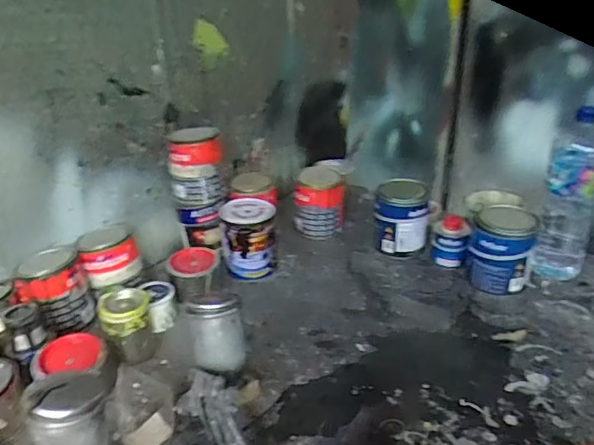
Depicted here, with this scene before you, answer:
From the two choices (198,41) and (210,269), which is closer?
(210,269)

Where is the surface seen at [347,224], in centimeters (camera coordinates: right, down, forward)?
(11.5, 0.4, 116.6)

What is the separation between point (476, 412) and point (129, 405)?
48.2cm

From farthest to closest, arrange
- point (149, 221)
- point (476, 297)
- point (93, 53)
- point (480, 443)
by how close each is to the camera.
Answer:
point (149, 221) → point (476, 297) → point (93, 53) → point (480, 443)

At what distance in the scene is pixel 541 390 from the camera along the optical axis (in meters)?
0.736

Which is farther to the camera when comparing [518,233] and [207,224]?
[207,224]

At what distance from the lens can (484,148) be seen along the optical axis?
6.288 ft

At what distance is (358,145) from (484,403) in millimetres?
726

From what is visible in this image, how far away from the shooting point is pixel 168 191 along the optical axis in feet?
3.472

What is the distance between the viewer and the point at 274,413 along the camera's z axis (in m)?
0.713

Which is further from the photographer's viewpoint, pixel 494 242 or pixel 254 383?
pixel 494 242

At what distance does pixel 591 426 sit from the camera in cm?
67.4

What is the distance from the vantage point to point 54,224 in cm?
90.4

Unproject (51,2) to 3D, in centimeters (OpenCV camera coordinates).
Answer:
(-37.9, -34.0, 75.4)

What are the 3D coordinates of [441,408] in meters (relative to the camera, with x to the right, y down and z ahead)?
(0.200, 0.259, 0.715)

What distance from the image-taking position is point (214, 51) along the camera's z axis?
1056 millimetres

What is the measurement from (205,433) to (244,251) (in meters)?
0.370

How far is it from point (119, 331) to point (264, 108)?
0.674 m

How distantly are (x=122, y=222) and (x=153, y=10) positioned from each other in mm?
411

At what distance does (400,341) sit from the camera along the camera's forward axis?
83.9 cm

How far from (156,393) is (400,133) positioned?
209.8cm

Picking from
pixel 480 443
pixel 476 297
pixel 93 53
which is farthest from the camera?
pixel 476 297

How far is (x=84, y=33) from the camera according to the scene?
2.653ft
